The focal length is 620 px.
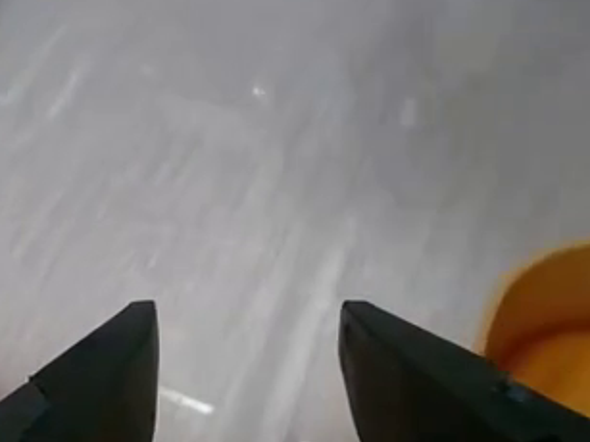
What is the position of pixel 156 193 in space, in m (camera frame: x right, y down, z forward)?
(-0.061, -0.012, 0.268)

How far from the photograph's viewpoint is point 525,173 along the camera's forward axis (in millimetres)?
258

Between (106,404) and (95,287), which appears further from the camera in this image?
(95,287)

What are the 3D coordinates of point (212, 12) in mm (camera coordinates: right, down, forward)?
(-41, -102, 303)

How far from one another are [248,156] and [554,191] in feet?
0.394

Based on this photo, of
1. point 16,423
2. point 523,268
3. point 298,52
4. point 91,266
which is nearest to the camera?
point 16,423

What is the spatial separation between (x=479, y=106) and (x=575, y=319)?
0.109 meters

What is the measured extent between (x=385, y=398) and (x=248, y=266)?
0.164m

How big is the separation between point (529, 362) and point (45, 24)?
27.3cm

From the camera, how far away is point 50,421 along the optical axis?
6.1cm

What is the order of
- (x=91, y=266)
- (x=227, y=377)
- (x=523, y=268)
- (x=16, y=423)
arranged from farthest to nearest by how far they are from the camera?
(x=91, y=266)
(x=227, y=377)
(x=523, y=268)
(x=16, y=423)

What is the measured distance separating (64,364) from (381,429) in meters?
0.047

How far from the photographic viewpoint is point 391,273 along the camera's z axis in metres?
0.247

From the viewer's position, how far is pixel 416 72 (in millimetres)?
280

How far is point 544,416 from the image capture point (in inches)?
2.76

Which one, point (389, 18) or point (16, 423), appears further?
point (389, 18)

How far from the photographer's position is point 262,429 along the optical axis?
0.749 feet

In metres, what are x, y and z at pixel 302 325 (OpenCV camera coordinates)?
(0.002, 0.040, 0.242)

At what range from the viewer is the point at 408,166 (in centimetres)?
26.3

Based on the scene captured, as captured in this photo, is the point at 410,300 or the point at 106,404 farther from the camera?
the point at 410,300

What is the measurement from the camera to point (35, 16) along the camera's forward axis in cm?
31.5

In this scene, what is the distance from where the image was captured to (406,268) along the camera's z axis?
24.7 centimetres

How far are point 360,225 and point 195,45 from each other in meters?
0.121
